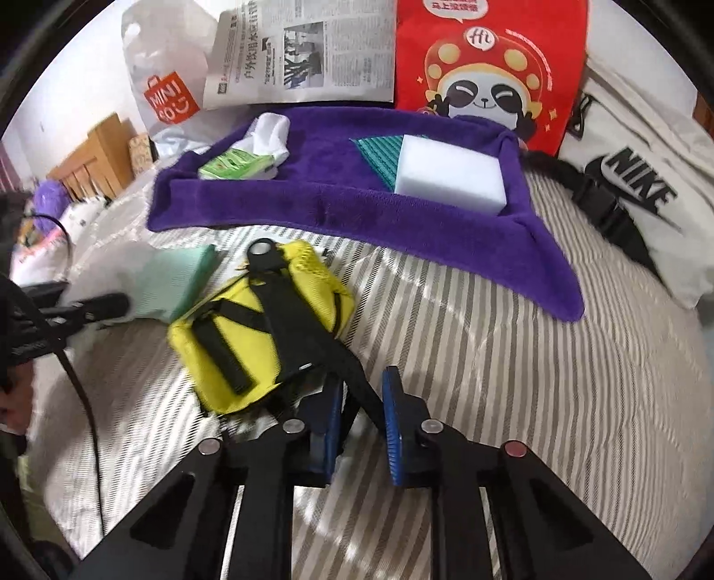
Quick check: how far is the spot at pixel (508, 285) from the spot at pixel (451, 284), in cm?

4.0

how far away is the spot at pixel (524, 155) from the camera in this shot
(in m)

0.263

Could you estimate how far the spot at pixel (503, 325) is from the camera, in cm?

15.3

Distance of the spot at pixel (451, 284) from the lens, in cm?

17.1

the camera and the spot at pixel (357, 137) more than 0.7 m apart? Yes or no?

no

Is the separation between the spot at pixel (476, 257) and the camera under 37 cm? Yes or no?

yes

